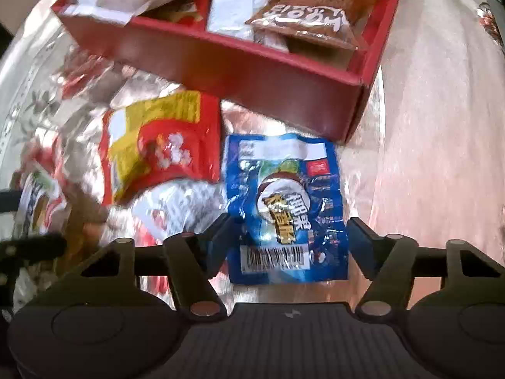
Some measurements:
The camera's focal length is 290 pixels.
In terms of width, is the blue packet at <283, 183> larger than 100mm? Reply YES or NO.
NO

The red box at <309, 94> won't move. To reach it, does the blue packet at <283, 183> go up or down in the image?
up

